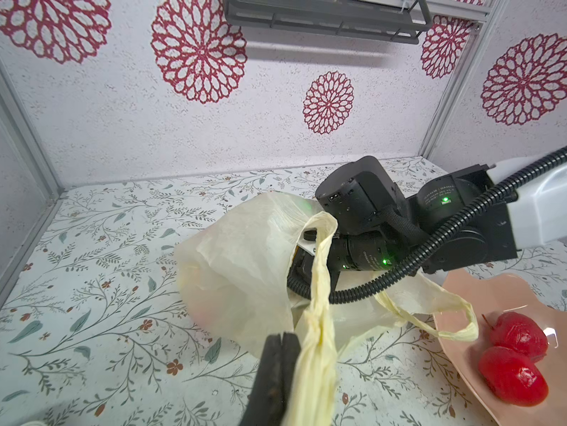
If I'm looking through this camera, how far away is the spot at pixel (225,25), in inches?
Roughly 20.4 inches.
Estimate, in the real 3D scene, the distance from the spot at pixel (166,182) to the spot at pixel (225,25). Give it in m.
Roughly 0.366 metres.
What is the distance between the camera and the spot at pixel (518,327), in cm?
Roughly 32.8 centimetres.
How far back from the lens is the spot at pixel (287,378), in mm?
Roughly 73 millimetres.
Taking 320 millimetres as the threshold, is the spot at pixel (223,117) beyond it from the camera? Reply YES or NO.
YES.
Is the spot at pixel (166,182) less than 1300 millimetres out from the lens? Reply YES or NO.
YES.
